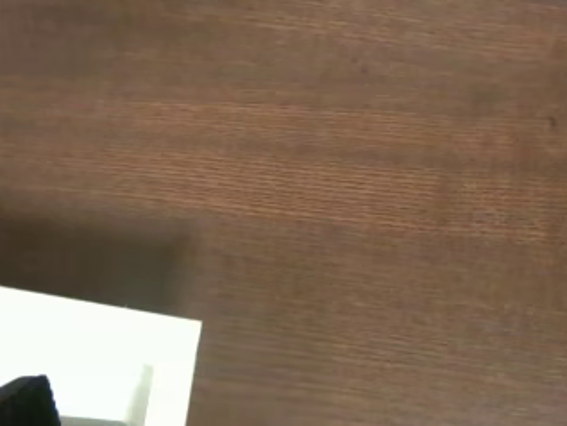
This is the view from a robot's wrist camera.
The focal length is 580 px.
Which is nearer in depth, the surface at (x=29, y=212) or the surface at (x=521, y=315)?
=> surface at (x=521, y=315)
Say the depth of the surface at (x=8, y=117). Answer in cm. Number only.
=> 35.9
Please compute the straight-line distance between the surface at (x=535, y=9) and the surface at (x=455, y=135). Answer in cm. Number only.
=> 9.1
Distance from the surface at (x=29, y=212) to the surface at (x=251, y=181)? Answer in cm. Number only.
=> 13.0
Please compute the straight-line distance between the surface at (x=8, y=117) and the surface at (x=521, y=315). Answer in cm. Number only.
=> 31.8
